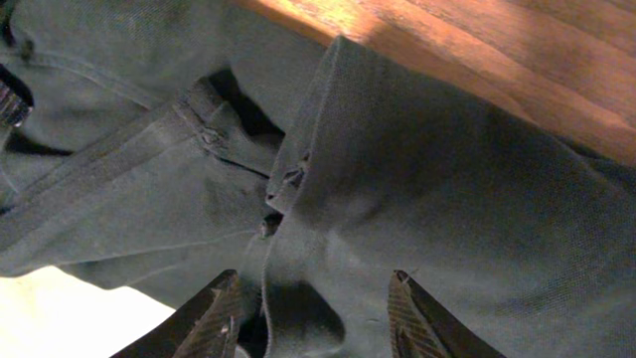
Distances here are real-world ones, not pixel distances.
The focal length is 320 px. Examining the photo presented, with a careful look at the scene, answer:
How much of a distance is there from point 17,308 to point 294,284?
203mm

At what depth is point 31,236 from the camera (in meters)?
0.17

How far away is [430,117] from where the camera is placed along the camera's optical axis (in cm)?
15.1

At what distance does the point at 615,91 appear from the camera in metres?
0.15

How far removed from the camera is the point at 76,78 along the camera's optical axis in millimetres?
182

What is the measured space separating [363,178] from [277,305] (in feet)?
0.26

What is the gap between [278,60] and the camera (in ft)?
0.55

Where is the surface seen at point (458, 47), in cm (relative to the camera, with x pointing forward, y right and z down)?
(16.0, 7.2, -6.5)

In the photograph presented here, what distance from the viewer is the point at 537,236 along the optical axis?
0.16 m

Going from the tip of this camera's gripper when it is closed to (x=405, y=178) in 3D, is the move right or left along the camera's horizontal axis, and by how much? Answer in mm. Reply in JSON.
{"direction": "right", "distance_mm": 43}

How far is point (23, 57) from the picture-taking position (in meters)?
0.18

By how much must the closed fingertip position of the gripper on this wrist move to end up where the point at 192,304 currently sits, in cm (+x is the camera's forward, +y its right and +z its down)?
(-2.4, -2.7, -0.7)

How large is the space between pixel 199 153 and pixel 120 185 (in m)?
0.05

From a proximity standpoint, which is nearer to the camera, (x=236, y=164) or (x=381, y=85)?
(x=381, y=85)

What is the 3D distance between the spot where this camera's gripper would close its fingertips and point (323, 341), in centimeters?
10.3

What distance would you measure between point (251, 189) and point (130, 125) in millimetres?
73

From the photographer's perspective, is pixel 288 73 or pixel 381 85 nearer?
pixel 381 85

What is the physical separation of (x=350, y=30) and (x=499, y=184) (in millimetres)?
107

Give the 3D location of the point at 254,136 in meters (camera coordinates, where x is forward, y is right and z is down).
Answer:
(0.168, -0.031, -0.021)

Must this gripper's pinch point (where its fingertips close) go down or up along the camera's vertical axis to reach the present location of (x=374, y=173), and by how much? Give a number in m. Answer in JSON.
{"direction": "up", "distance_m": 0.037}

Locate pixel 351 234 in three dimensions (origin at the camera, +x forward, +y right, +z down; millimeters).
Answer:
(156, 18, 27)

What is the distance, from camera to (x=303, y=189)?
143 millimetres

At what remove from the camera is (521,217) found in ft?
0.51

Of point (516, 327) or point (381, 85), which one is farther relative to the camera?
point (516, 327)

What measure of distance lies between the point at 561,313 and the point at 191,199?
19.9cm

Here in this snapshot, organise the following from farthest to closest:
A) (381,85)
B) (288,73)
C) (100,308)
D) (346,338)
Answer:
(100,308), (346,338), (288,73), (381,85)

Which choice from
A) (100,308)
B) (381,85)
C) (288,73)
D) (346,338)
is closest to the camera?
(381,85)
